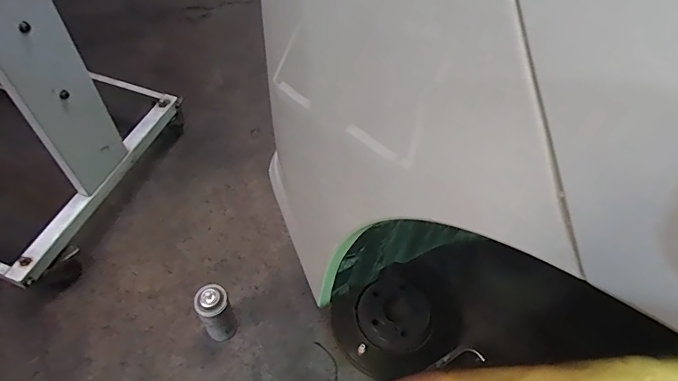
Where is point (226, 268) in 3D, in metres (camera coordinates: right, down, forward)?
(-0.287, 0.200, 1.124)

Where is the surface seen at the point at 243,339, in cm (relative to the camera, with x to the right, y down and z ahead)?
(-21.8, 34.0, 100.5)

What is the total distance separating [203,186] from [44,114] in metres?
0.45

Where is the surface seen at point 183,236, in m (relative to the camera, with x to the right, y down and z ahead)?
(-0.407, 0.119, 1.150)

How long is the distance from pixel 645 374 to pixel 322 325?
72.8 cm

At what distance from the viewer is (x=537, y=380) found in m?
0.37

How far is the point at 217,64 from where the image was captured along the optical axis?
144.2 centimetres

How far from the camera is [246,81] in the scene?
1.44 meters

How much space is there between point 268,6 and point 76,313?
0.91 meters

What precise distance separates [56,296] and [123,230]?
0.21 m

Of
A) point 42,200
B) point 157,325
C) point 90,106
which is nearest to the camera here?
point 90,106

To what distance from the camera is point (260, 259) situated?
1.15 m

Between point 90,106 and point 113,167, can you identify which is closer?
point 90,106

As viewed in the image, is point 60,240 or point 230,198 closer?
point 60,240

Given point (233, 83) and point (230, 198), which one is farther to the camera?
point (233, 83)

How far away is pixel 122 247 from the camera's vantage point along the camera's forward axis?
3.626 feet

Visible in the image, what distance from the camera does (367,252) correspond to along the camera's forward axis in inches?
20.85

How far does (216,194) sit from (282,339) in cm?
46.6

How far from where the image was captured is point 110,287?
1050mm

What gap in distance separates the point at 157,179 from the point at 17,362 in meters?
0.52

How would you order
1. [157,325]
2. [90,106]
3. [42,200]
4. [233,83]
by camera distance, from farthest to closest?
[233,83] → [42,200] → [157,325] → [90,106]

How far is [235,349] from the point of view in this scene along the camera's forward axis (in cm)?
98.9

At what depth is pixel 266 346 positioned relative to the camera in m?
0.98
